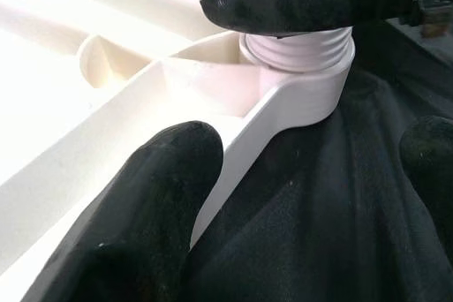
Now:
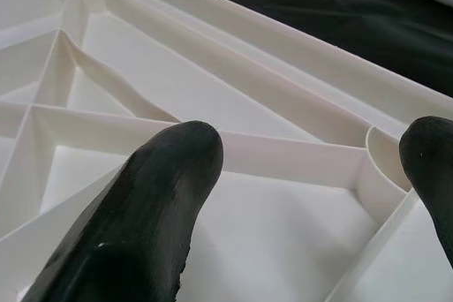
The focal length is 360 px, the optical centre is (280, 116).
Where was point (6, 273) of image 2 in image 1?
out of view
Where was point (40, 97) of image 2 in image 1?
out of view
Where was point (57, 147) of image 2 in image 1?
out of view
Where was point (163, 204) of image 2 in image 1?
on the gripper
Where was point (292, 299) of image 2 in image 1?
out of view
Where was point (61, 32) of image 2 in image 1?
out of view
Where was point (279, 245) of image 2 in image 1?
out of view
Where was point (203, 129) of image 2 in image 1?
on the gripper
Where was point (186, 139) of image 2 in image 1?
on the gripper
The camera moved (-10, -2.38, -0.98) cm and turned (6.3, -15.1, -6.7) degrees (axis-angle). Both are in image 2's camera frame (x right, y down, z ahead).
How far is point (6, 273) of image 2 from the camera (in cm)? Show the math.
Match in image 1: out of view, so can't triangulate
Estimated depth ≈ 13.5 cm
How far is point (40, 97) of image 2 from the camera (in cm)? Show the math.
Match in image 1: out of view, so can't triangulate
Estimated depth ≈ 20.0 cm
